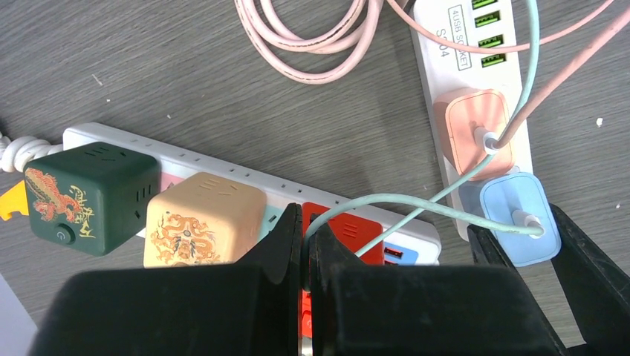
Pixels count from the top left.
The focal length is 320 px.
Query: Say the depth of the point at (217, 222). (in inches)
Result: ~7.0 in
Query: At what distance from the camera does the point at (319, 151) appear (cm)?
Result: ~24.5 cm
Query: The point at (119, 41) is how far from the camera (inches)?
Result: ~9.7 in
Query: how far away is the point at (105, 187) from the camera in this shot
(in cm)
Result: ~19.1 cm
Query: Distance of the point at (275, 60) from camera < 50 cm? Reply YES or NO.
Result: YES
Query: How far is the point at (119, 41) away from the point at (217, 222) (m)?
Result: ~0.177 m
